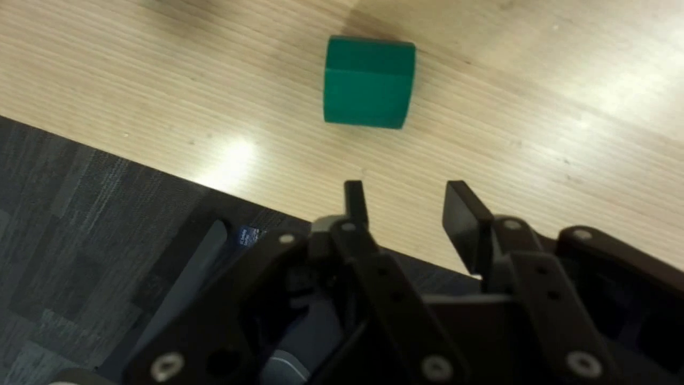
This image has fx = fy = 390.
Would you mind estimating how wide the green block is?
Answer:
37 millimetres
